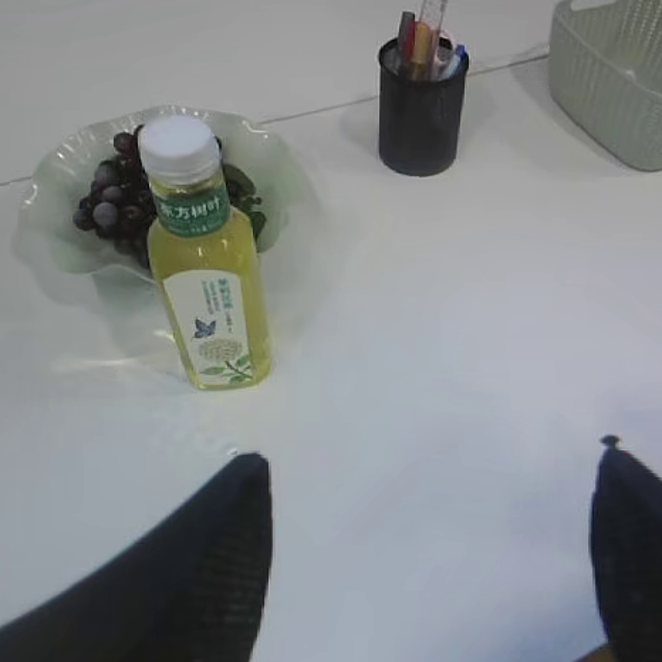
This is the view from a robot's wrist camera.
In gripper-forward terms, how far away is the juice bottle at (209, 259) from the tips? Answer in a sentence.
In the gripper's forward direction, the gap from the tips to the juice bottle at (209, 259) measures 11.8 inches.

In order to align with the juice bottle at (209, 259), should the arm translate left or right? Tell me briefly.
The juice bottle at (209, 259) lies to the gripper's left.

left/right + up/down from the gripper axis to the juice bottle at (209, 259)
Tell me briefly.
You'd move 5.1 inches to the left and 1.7 inches down.

